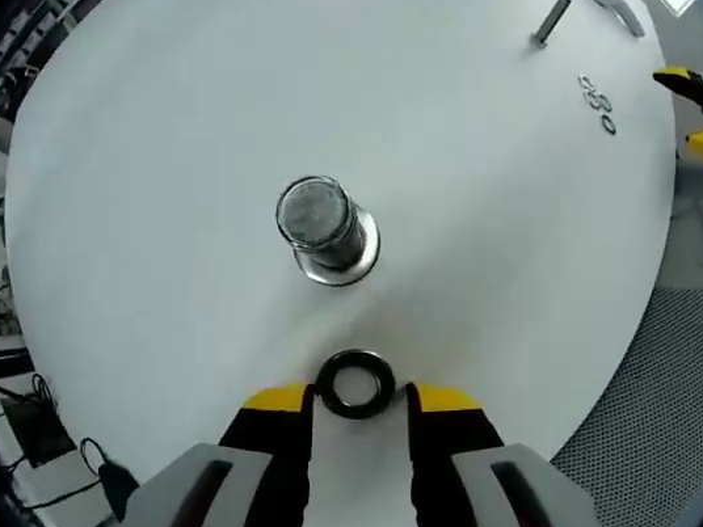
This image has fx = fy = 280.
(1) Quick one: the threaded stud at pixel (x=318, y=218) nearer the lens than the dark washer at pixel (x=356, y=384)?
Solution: yes
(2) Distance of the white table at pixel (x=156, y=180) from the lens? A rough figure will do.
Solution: 0.14 meters
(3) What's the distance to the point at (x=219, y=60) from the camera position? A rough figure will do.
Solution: 0.15 meters
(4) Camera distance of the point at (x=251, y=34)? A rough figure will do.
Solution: 0.15 meters
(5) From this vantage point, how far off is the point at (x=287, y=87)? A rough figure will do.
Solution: 0.14 meters
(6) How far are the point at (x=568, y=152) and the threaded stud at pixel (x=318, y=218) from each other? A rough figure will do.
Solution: 0.18 meters
